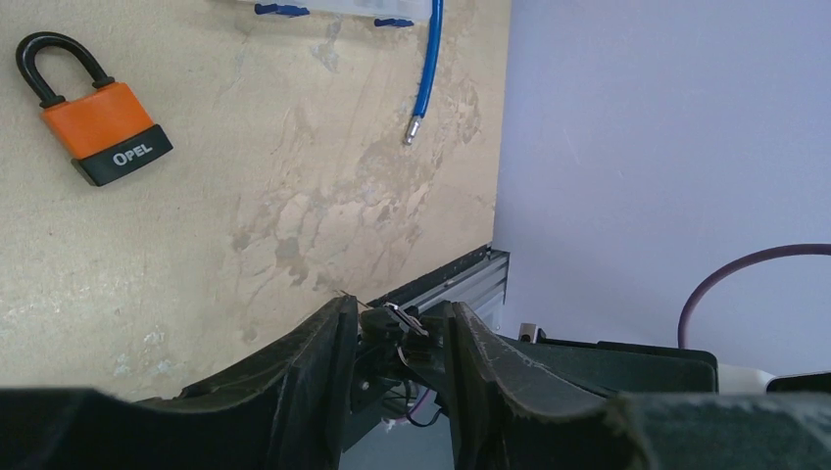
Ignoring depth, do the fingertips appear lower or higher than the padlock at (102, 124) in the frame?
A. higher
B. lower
B
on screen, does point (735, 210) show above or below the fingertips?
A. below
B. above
B
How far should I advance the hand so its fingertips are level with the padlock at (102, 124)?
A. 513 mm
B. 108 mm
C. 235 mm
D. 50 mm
B
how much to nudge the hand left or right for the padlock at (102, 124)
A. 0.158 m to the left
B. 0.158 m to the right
A
